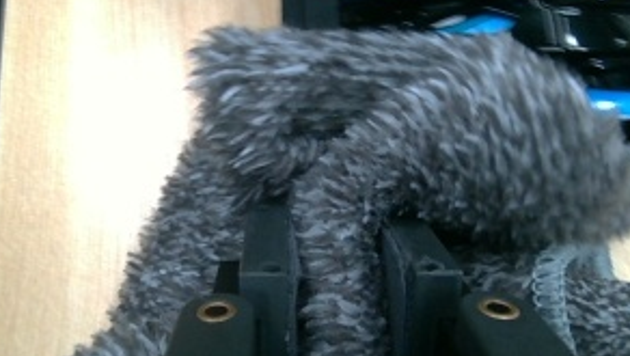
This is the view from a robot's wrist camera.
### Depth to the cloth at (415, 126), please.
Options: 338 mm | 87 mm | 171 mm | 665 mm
87 mm

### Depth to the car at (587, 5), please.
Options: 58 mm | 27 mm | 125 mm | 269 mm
125 mm

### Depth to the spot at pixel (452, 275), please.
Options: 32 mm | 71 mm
71 mm

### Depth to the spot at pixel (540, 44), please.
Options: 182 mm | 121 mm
121 mm

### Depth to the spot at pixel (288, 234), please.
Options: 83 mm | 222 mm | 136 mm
83 mm

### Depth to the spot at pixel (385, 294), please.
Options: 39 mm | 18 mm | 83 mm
83 mm

